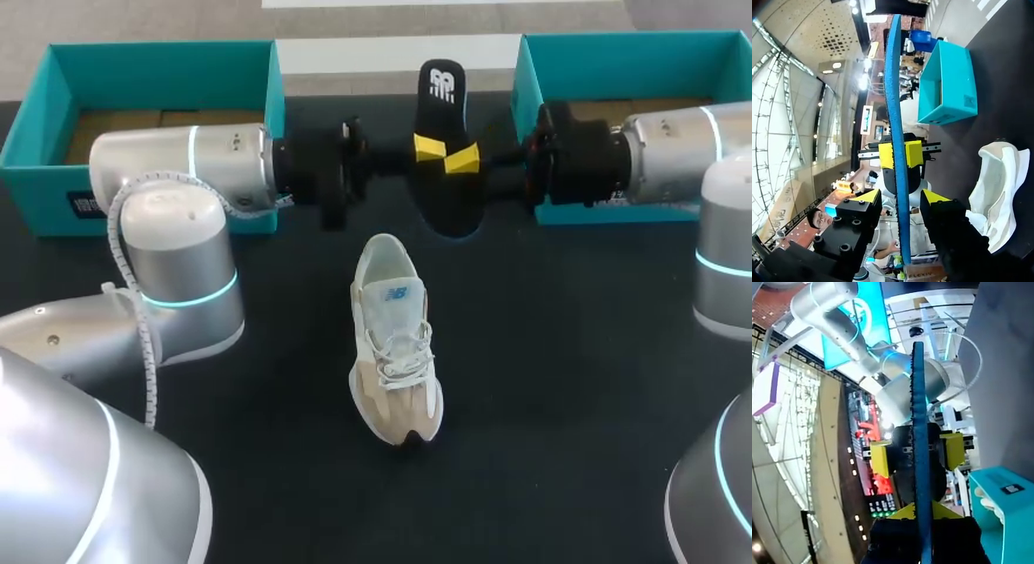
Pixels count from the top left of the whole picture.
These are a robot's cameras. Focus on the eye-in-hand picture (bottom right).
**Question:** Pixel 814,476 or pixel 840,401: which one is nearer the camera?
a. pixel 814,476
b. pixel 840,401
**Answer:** a. pixel 814,476

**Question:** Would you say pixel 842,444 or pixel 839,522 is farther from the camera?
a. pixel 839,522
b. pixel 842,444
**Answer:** b. pixel 842,444

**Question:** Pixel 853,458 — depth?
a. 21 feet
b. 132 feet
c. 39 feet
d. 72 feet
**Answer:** a. 21 feet

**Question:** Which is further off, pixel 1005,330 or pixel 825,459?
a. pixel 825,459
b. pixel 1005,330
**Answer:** a. pixel 825,459

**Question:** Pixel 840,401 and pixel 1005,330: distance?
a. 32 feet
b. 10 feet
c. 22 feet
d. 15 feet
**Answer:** c. 22 feet

